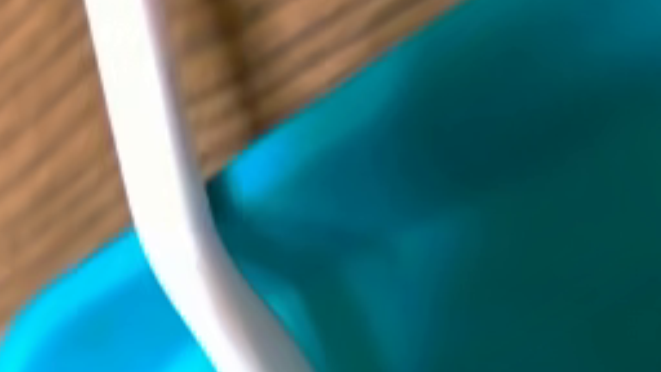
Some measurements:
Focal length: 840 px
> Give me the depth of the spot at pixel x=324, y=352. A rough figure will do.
10 cm
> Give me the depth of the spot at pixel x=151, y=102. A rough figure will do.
8 cm
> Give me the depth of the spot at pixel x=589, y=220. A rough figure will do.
8 cm
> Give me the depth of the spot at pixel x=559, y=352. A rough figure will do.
8 cm
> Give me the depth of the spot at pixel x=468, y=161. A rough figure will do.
8 cm
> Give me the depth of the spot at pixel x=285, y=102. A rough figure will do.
10 cm
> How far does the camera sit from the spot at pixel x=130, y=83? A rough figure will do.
8 cm
